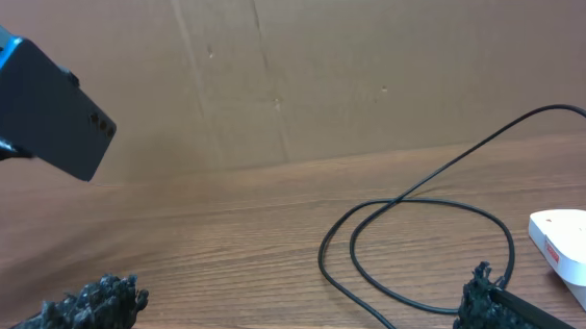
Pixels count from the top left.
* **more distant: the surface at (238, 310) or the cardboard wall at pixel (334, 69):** The cardboard wall at pixel (334, 69).
